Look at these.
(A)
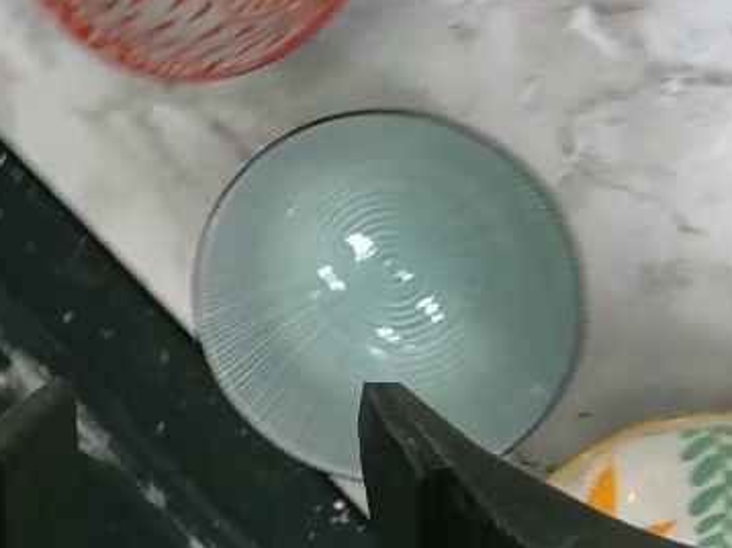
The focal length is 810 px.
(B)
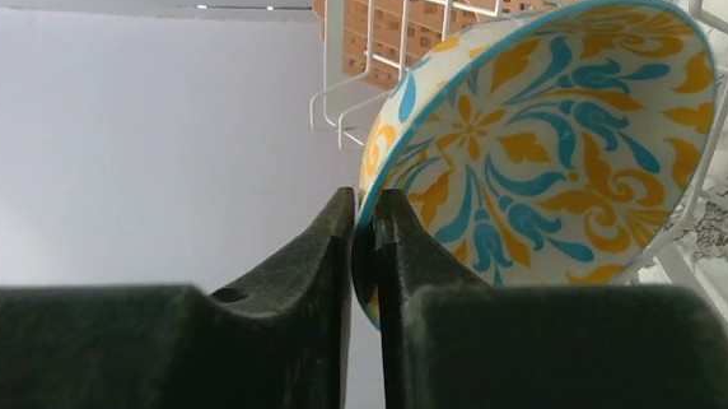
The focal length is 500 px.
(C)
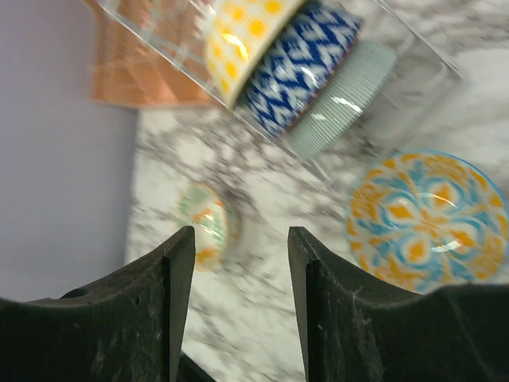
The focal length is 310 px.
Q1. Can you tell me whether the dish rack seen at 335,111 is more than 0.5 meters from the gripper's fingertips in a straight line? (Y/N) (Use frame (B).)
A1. N

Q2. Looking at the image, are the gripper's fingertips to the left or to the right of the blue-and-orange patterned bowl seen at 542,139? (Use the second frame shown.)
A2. left

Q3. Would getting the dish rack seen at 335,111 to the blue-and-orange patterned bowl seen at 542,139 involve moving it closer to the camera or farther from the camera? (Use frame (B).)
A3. closer

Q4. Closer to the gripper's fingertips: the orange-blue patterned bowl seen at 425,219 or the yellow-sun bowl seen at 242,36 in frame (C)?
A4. the yellow-sun bowl

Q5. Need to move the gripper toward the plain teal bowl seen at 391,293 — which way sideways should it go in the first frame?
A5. right

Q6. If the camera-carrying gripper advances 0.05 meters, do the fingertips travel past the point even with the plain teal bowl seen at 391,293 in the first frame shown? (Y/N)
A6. N

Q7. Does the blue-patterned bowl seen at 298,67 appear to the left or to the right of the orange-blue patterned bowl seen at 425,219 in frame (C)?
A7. left

